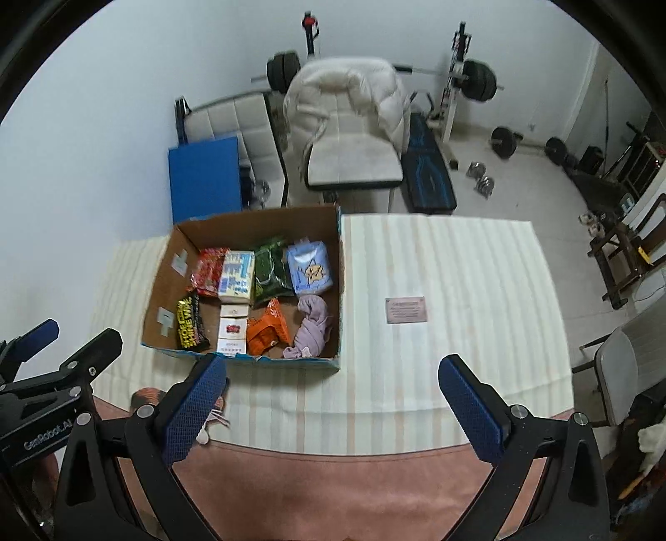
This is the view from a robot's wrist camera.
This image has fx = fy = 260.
What's the camera's distance to the surface at (137, 203)? A rough figure will do.
Answer:
26 inches
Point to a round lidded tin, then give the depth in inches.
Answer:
I can't tell, because I don't see any round lidded tin.
how far away is the striped desk seen at (450, 266) from the camera in this shot
A rough figure will do.
Answer:
19 inches
How far does the surface at (127, 312) lie from the point of view of this shot? A rough figure will do.
Answer:
19 inches
